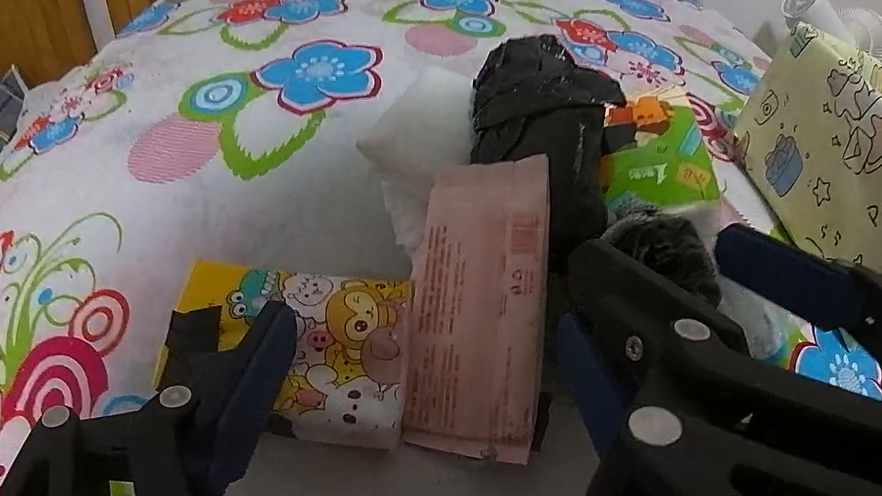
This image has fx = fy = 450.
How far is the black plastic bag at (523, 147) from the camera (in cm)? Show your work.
Actual span ≈ 4.5 cm
Edges: (474, 140), (599, 159)
Apparent span = √((599 − 474)² + (159 − 140)²) = 126 px
Depth = focal length × actual span ÷ apparent span = 450 × 4.5 ÷ 126 = 16.1 cm
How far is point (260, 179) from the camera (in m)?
0.201
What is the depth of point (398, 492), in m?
0.109
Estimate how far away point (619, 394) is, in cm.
7.1
